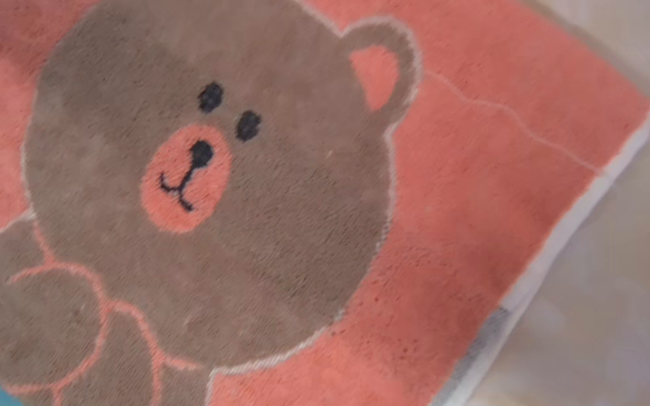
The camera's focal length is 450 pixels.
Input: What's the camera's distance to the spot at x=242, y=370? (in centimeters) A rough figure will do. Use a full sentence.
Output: The range from the camera to the spot at x=242, y=370 is 18 centimeters.
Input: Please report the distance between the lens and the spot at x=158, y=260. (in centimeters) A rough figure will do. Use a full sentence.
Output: The spot at x=158, y=260 is at a depth of 19 centimeters.
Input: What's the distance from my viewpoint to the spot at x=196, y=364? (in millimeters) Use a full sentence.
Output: Looking through the camera, the spot at x=196, y=364 is about 185 millimeters away.
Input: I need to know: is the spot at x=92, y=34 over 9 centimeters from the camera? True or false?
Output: true
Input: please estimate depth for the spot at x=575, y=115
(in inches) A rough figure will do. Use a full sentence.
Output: Seen from the camera, the spot at x=575, y=115 lies at a depth of 6 inches.
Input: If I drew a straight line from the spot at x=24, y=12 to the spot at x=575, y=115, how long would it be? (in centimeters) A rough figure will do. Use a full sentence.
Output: A straight line from the spot at x=24, y=12 to the spot at x=575, y=115 would be 24 centimeters long.
